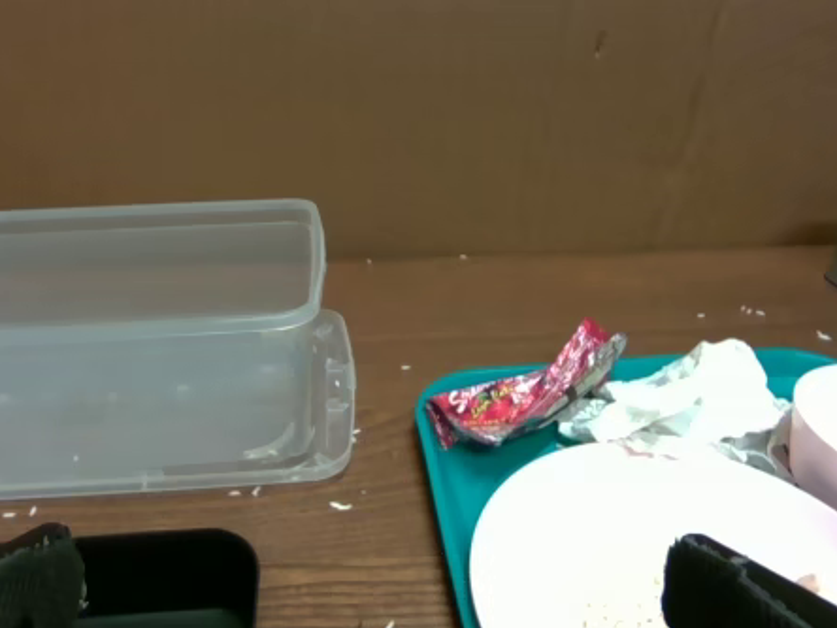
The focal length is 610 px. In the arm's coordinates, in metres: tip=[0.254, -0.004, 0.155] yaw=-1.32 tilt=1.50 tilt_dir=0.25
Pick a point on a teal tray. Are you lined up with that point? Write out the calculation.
Teal tray: pixel (468, 470)
Spot straight below the gripper: below the picture
Error right in the picture ≈ 0.053 m
Error up in the picture ≈ 0.198 m
Picture right, in the arm's axes = (cos(yaw), sin(yaw)) = (cos(-1.32), sin(-1.32)) = (0.248, -0.969)
Picture up, in the arm's axes = (-sin(yaw), cos(yaw)) = (0.969, 0.248)
Move = error right * picture right + error up * picture up = 0.053 * (0.248, -0.969) + 0.198 * (0.969, 0.248) = (0.205, -0.002) m
Target = tip + move = (0.254, -0.004) + (0.205, -0.002) = (0.459, -0.006) m
Length of the move = sqrt(0.205^2 + (-0.002)^2) = 0.205 m
Lined up (within 0.02 m)? 0.205 >= 0.02, so no
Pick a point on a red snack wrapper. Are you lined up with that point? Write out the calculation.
Red snack wrapper: pixel (483, 413)
Spot straight below the gripper: below the picture
Error right in the picture ≈ 0.065 m
Error up in the picture ≈ 0.228 m
Picture right, in the arm's axes = (cos(yaw), sin(yaw)) = (cos(-1.32), sin(-1.32)) = (0.248, -0.969)
Picture up, in the arm's axes = (-sin(yaw), cos(yaw)) = (0.969, 0.248)
Move = error right * picture right + error up * picture up = 0.065 * (0.248, -0.969) + 0.228 * (0.969, 0.248) = (0.237, -0.006) m
Target = tip + move = (0.254, -0.004) + (0.237, -0.006) = (0.491, -0.010) m
Length of the move = sqrt(0.237^2 + (-0.006)^2) = 0.237 m
Lined up (within 0.02 m)? 0.237 >= 0.02, so no
